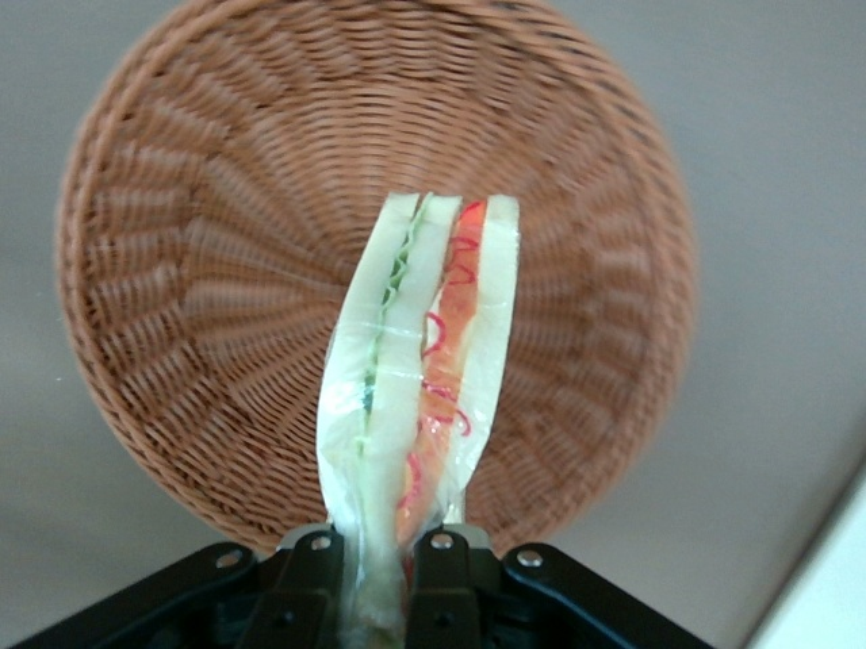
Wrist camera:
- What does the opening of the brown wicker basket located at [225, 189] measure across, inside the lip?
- 11 in
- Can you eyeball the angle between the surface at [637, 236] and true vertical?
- 28 deg
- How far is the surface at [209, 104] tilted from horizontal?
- 60 deg
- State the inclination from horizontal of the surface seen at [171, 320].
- 57 deg
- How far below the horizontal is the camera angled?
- 74 deg
